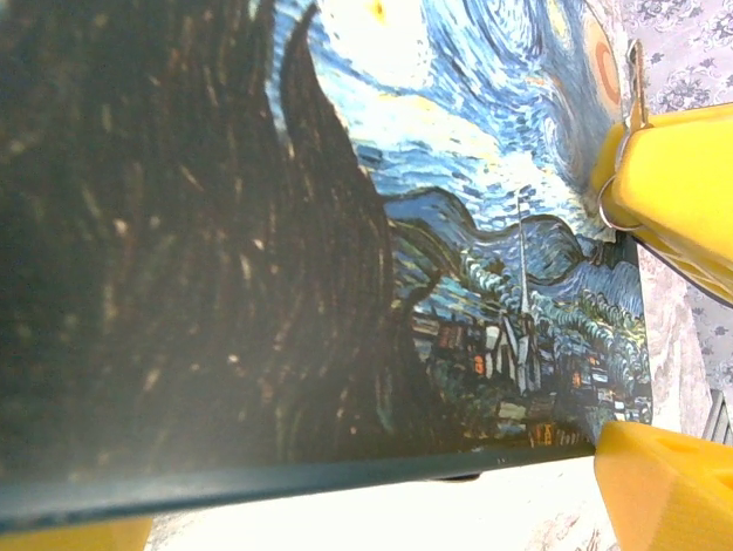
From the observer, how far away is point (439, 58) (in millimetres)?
71

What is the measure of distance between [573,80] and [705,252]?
5.1cm

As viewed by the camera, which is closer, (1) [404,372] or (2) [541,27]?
(1) [404,372]

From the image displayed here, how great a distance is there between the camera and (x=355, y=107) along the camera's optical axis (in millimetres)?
61

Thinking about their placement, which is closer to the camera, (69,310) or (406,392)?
(69,310)

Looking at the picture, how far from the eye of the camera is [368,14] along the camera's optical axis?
6.3 cm

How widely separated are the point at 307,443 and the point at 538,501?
206mm

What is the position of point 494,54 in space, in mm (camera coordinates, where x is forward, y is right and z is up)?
(83, 24, 41)

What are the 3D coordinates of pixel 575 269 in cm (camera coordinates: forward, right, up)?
(9.7, 4.4, 0.1)

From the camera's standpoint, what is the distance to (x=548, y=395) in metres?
0.083

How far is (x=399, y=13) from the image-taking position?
67 mm

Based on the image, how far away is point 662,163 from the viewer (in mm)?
92

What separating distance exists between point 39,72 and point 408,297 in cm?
4.6

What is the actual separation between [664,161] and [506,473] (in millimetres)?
156

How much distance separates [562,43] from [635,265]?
62mm

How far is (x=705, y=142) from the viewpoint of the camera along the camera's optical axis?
0.087 meters

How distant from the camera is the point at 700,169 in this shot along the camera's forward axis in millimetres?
88

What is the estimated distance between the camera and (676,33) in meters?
0.535

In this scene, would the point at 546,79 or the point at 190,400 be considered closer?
the point at 190,400

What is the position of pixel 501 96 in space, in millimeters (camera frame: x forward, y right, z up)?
(84, 25, 33)

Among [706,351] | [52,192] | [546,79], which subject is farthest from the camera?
[706,351]

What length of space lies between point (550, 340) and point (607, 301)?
30 millimetres

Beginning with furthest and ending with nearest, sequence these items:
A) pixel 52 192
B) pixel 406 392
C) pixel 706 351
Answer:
pixel 706 351
pixel 406 392
pixel 52 192
